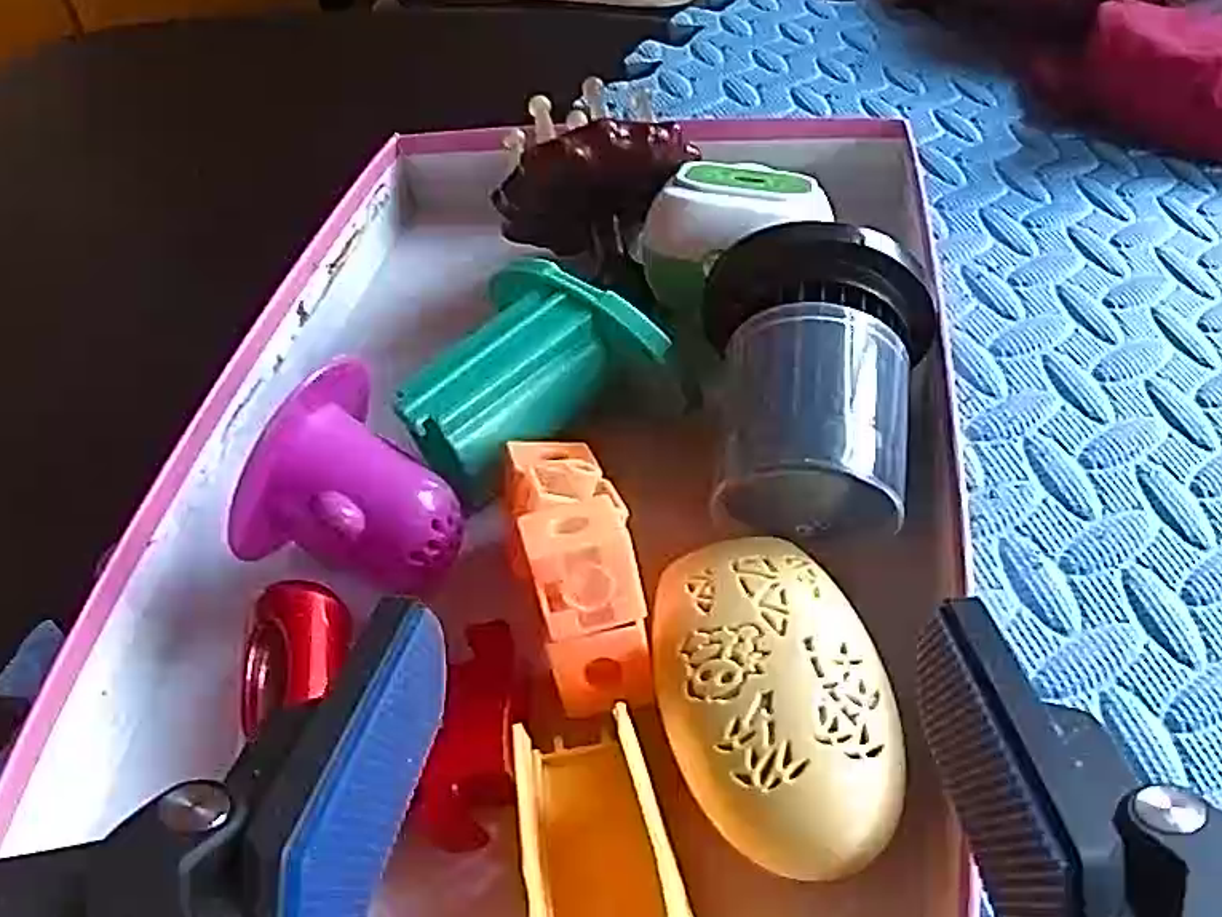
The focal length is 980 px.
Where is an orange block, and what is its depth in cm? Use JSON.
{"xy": [574, 564], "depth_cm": 18.0}
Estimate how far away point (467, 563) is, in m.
0.231
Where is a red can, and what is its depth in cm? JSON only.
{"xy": [294, 652], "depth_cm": 18.7}
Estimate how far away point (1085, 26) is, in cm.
38.3
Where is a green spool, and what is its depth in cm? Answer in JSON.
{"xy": [534, 373], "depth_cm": 23.9}
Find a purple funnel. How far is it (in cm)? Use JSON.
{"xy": [342, 492], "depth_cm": 20.8}
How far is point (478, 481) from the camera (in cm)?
23.1
